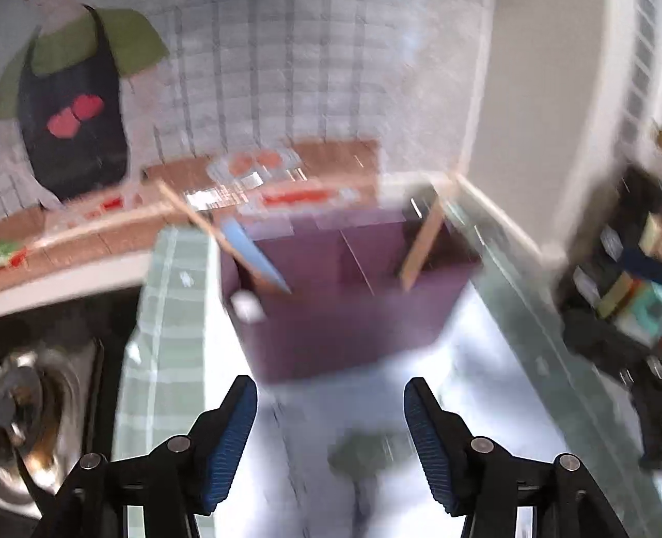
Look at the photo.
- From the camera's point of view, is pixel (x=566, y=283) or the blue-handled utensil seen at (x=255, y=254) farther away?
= pixel (x=566, y=283)
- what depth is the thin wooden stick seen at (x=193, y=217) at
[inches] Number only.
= 8.2
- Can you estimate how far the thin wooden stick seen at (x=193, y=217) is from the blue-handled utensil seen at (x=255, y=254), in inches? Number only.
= 2.1
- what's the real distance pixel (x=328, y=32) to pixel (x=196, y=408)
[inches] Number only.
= 16.1
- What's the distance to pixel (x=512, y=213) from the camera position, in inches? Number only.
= 14.7
